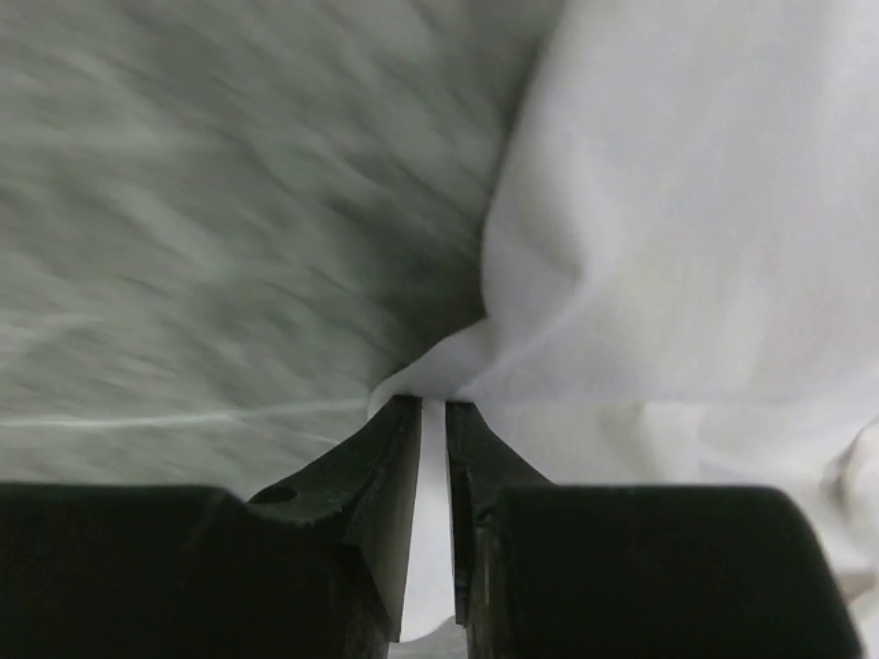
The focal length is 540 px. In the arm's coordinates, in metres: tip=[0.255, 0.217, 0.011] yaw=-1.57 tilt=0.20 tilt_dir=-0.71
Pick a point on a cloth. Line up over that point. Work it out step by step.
Cloth: at (679, 328)
Going straight down, the gripper lands at: (431, 393)
Offset right in the picture ≈ 0.066 m
Offset up in the picture ≈ 0.019 m
Picture right, in the arm's axes = (cos(yaw), sin(yaw)) = (cos(-1.57), sin(-1.57)) = (0.001, -1.000)
Picture up, in the arm's axes = (-sin(yaw), cos(yaw)) = (1.000, 0.001)
Move = offset right × picture right + offset up × picture up = 0.066 × (0.001, -1.000) + 0.019 × (1.000, 0.001) = (0.019, -0.066) m
Target = tip + move = (0.255, 0.217) + (0.019, -0.066) = (0.274, 0.151) m
Length of the move = √(0.019² + (-0.066)²) = 0.069 m
Already lined up (within 0.02 m)? 0.069 ≥ 0.02, so no
